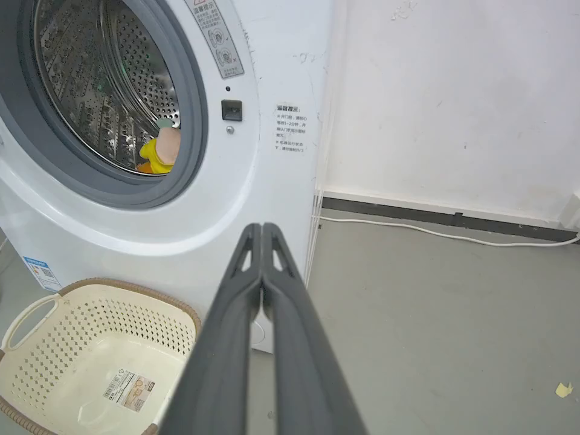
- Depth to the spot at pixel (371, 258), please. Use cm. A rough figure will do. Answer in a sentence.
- The depth of the spot at pixel (371, 258) is 82 centimetres.
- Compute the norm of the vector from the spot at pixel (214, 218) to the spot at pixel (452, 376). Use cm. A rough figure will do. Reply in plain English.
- Straight-line distance, the spot at pixel (214, 218) to the spot at pixel (452, 376): 54 centimetres.
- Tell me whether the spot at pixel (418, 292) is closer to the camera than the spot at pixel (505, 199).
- yes
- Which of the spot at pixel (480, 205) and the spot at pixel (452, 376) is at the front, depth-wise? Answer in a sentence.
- Depth-wise, of the spot at pixel (480, 205) and the spot at pixel (452, 376), the nearer is the spot at pixel (452, 376).
